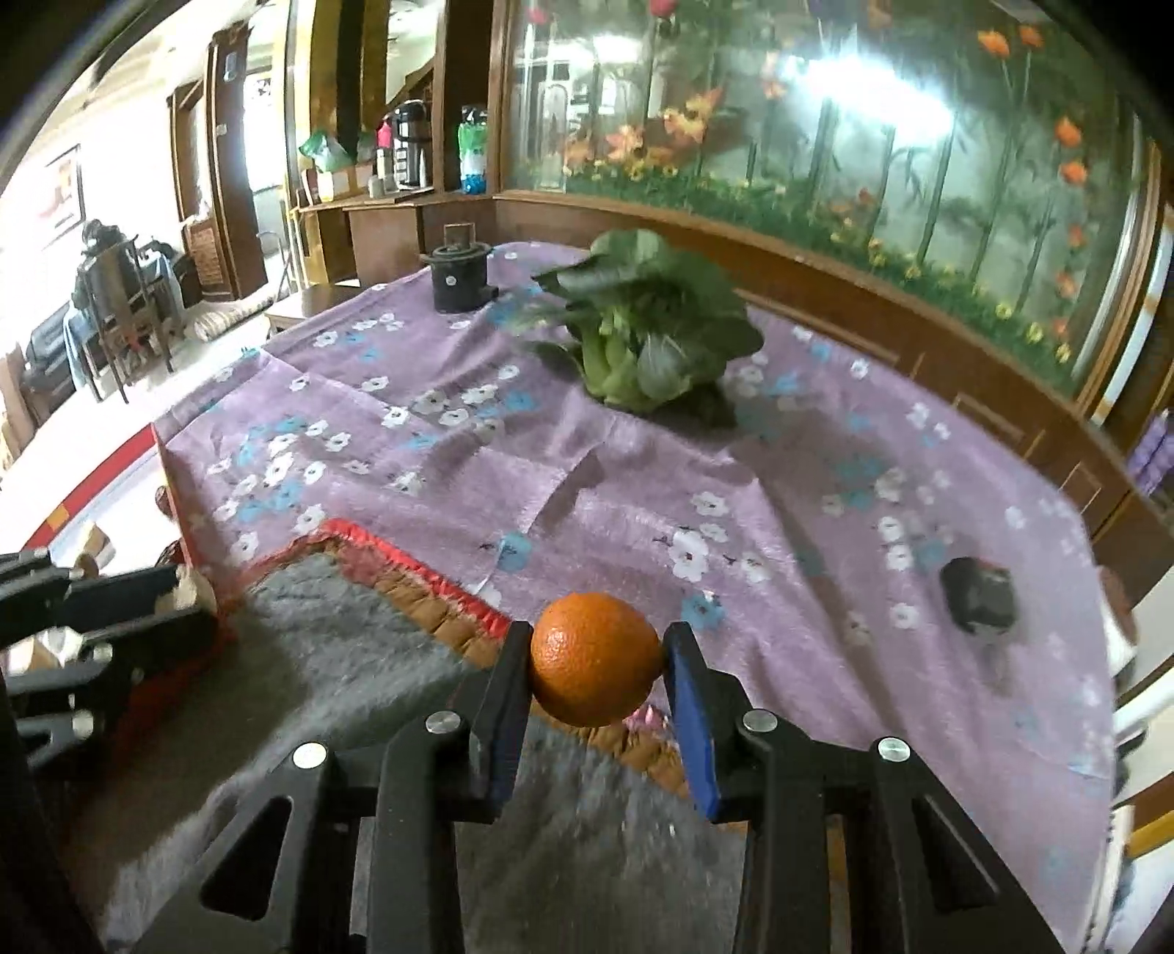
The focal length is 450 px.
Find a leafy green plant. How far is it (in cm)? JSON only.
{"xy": [654, 319], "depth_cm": 24.6}
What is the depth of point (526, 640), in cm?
10.9
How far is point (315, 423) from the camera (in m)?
0.28
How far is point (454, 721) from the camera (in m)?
0.07
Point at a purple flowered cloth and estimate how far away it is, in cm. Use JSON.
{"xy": [800, 534], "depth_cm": 24.0}
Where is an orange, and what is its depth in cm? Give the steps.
Pixel: (593, 650)
Opposite edges: (595, 593), (595, 726)
Span in pixels = 726 - 593 = 133 px
Physical span ≈ 3.2 cm
Depth = focal length × physical span / span in pixels = 450 × 3.2 / 133 = 10.8 cm
